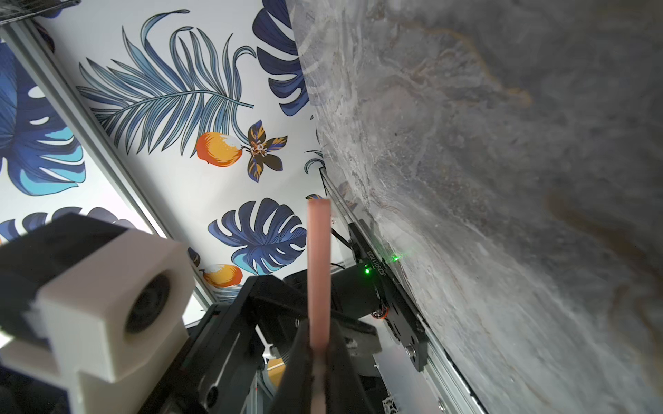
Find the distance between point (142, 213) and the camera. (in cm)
Estimated at 46.2 centimeters.
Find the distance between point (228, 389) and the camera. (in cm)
Estimated at 13.0 centimeters.
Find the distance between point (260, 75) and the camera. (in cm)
Estimated at 44.5 centimeters.
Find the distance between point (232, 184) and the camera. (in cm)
Estimated at 51.4 centimeters.
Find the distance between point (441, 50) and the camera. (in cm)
Estimated at 10.2 centimeters.
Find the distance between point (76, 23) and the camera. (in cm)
Estimated at 35.6 centimeters.
